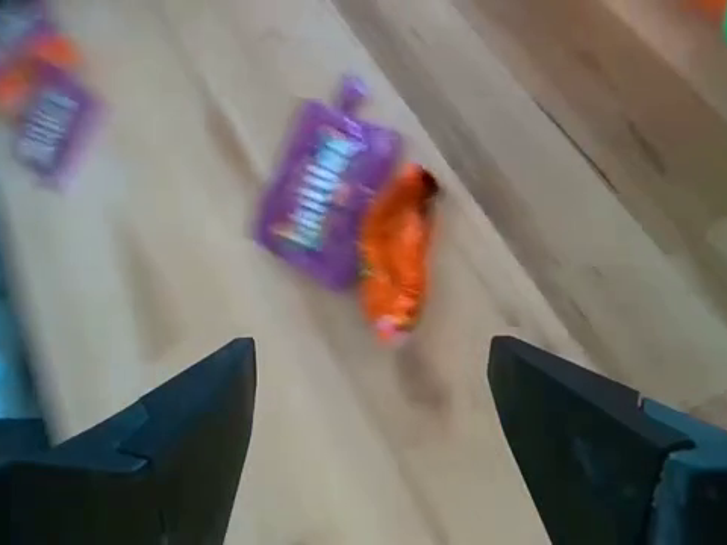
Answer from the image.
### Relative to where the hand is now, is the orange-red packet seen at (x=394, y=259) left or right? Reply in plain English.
Compared with the jaws, the orange-red packet seen at (x=394, y=259) is off to the right.

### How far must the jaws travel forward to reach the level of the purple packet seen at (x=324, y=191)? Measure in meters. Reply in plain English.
The gripper's remaining advance to be level with the purple packet seen at (x=324, y=191) is 0.155 m.

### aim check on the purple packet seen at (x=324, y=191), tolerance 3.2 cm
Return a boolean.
True

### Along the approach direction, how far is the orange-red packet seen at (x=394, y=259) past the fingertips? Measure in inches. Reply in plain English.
Only counting the approach direction, the orange-red packet seen at (x=394, y=259) is forward of the fingertip plane by 4.5 in.

